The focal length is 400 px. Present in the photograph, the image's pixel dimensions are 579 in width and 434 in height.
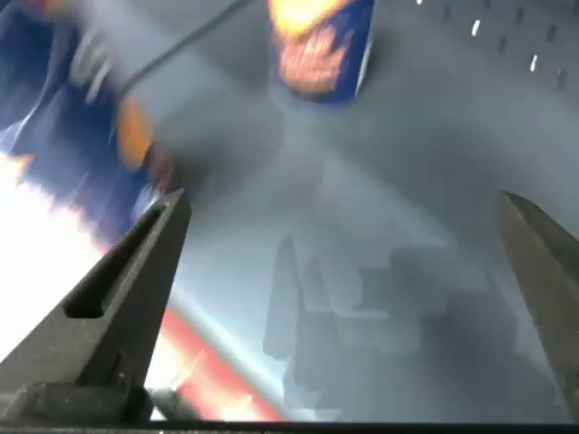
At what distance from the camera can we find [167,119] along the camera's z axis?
0.28 meters

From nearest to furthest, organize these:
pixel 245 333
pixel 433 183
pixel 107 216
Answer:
pixel 107 216
pixel 245 333
pixel 433 183

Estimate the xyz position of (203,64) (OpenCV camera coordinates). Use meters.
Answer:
(-0.064, -0.113, 0.301)

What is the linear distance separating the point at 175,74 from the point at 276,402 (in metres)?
0.23

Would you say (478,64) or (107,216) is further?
(478,64)

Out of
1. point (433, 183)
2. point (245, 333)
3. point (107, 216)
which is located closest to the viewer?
point (107, 216)

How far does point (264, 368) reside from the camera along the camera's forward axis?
0.21 m

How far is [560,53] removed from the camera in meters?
0.28

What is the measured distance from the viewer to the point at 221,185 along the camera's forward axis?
256 millimetres

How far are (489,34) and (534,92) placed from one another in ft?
0.19

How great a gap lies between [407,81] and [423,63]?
0.98 inches

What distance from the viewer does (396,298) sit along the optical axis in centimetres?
22.7

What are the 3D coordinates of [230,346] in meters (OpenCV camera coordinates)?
(-0.031, 0.069, 0.214)

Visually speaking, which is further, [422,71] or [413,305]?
[422,71]

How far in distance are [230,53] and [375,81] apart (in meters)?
0.11

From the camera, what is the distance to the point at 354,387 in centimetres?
20.7

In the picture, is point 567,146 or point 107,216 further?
point 567,146

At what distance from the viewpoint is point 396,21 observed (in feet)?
1.06

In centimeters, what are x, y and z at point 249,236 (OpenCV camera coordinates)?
(-2.4, 1.2, 24.1)

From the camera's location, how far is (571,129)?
0.28 metres

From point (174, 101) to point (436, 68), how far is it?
19.8 cm

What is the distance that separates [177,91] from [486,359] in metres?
0.26

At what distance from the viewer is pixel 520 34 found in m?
0.29
